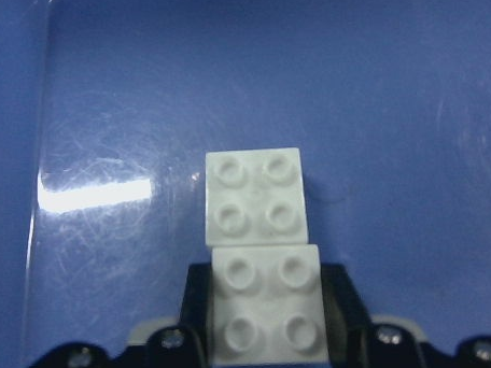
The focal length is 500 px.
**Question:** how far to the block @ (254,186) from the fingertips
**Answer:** 3.4cm

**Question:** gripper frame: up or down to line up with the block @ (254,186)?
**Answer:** up

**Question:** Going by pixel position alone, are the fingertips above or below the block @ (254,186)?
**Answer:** below

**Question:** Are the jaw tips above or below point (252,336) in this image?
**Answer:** above

